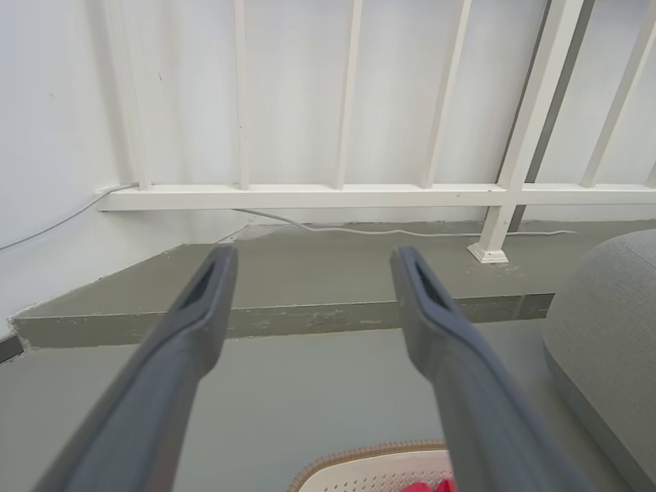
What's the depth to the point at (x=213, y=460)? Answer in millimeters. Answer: 570 mm
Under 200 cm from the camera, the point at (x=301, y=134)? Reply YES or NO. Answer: YES
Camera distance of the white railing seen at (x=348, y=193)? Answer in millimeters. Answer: 811 mm
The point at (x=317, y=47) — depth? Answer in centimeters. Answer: 89.5 cm
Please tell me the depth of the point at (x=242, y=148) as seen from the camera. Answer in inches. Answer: 28.8 in
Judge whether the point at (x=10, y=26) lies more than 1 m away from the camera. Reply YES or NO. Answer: NO
